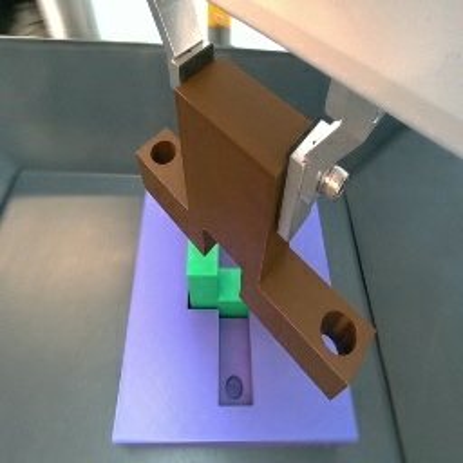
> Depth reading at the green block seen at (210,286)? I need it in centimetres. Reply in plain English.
The green block seen at (210,286) has a depth from the camera of 28.3 cm.
